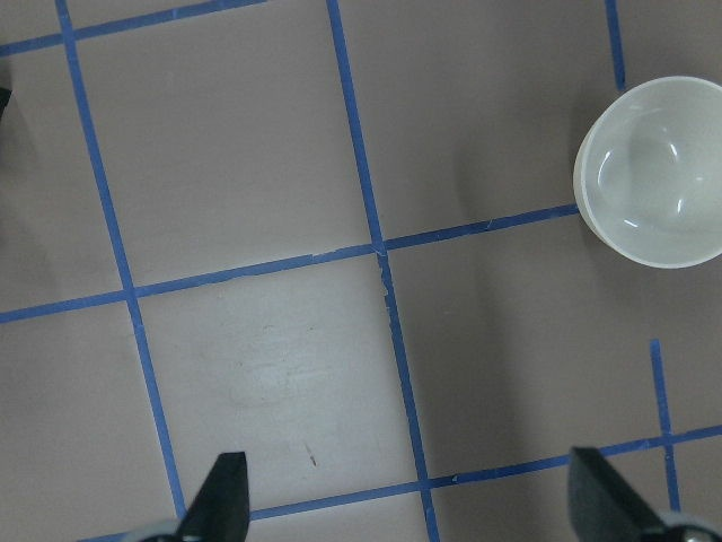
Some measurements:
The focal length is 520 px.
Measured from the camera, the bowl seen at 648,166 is 48.1 cm away.
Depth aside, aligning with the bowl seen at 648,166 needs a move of 24.6 cm right and 11.8 cm up.
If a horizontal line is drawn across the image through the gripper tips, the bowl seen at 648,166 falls above it.
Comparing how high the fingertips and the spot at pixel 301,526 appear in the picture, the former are higher.
